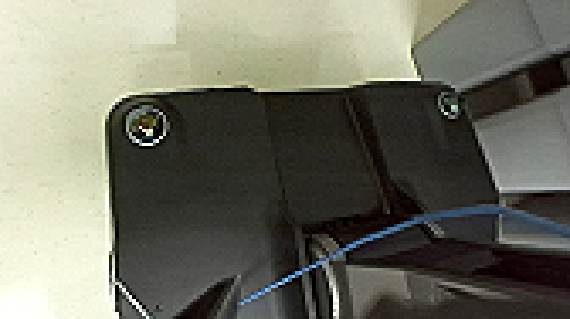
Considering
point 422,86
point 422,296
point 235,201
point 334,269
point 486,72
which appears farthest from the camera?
point 486,72

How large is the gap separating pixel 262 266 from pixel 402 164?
28.6 cm

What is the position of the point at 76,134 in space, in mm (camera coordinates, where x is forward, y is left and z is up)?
(645, 435, 54)

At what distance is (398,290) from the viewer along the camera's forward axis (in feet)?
0.936

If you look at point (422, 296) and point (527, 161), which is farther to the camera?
point (527, 161)

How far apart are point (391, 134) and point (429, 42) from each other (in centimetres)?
53.2

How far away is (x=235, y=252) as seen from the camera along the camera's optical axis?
1.333ft

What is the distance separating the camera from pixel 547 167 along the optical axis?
0.680m

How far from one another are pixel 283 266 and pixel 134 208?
207 millimetres

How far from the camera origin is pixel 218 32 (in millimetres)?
784

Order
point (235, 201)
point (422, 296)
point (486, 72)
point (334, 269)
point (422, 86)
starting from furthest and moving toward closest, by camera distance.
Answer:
point (486, 72) > point (422, 86) > point (235, 201) > point (334, 269) > point (422, 296)

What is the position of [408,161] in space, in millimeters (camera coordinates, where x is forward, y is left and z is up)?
(527, -212, -3)

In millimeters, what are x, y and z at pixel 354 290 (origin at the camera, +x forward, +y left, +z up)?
(329, -75, -139)

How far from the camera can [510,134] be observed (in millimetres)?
730

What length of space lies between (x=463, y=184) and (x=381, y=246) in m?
0.287

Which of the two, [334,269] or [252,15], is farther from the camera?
[252,15]

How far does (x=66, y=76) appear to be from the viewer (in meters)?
0.658

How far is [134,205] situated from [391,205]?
38.3 cm

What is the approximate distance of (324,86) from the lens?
2.810ft

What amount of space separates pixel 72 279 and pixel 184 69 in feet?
1.636

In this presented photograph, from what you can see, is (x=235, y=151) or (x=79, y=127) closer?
(x=235, y=151)

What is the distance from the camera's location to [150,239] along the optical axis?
394 mm

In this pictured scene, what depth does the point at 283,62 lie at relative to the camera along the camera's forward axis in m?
0.829
